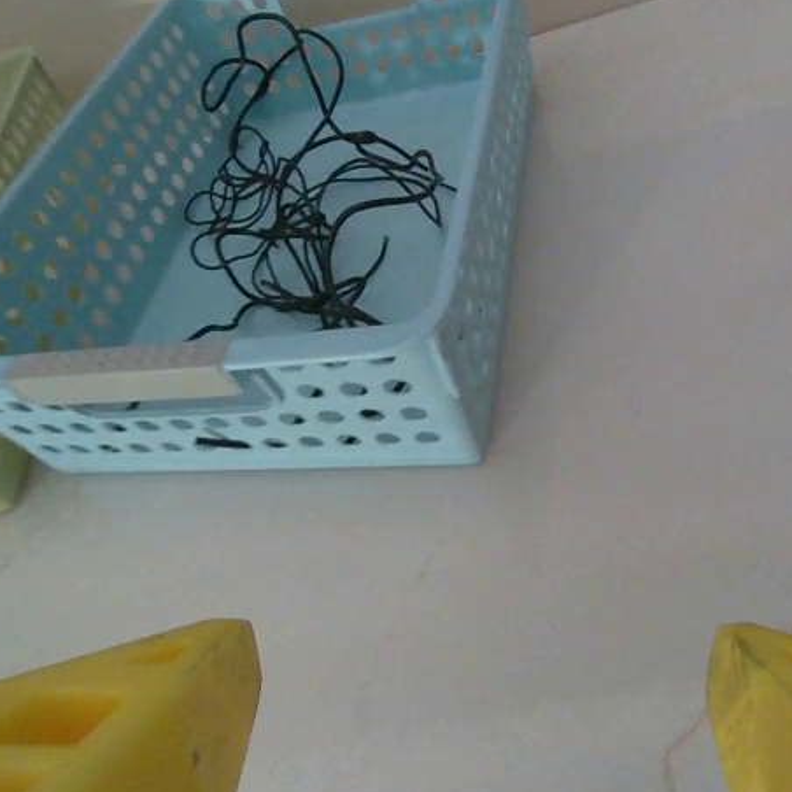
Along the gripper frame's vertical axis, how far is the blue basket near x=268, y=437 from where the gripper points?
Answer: Down: 4.6cm
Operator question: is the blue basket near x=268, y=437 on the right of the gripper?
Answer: No
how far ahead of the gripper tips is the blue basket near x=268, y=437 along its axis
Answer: ~14.3cm
